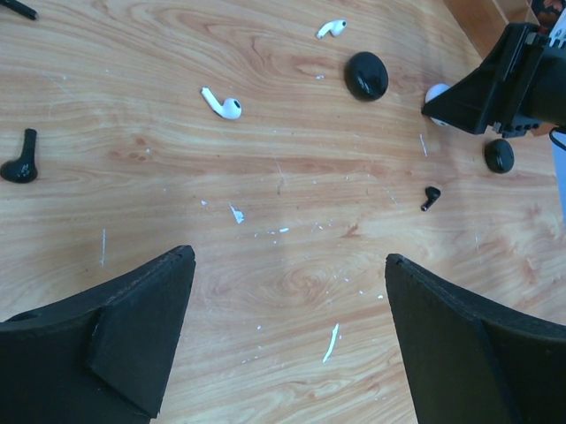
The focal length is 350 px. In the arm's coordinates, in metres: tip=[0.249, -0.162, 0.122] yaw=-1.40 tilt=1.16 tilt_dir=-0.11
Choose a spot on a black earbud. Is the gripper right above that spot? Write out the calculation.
Black earbud: pixel (20, 171)
Spot straight below the gripper: (201, 267)
Gap right in the picture ≈ -0.108 m
Gap up in the picture ≈ 0.044 m
Picture right, in the arm's axes = (cos(yaw), sin(yaw)) = (cos(-1.40), sin(-1.40)) = (0.170, -0.985)
Picture up, in the arm's axes = (-sin(yaw), cos(yaw)) = (0.985, 0.170)
Move = gap right · picture right + gap up · picture up = -0.108 · (0.170, -0.985) + 0.044 · (0.985, 0.170) = (0.025, 0.114) m
Target = tip + move = (0.249, -0.162) + (0.025, 0.114) = (0.274, -0.048) m
Distance to move = √(0.025² + 0.114²) = 0.117 m
Lined up (within 0.02 m)? 0.117 ≥ 0.02, so no
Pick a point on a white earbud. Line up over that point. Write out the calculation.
White earbud: pixel (231, 110)
Spot straight below the gripper: (201, 267)
Gap right in the picture ≈ 0.009 m
Gap up in the picture ≈ 0.116 m
Picture right, in the arm's axes = (cos(yaw), sin(yaw)) = (cos(-1.40), sin(-1.40)) = (0.170, -0.985)
Picture up, in the arm's axes = (-sin(yaw), cos(yaw)) = (0.985, 0.170)
Move = gap right · picture right + gap up · picture up = 0.009 · (0.170, -0.985) + 0.116 · (0.985, 0.170) = (0.116, 0.011) m
Target = tip + move = (0.249, -0.162) + (0.116, 0.011) = (0.365, -0.151) m
Distance to move = √(0.116² + 0.011²) = 0.117 m
Lined up already (within 0.02 m)? 0.117 ≥ 0.02, so no
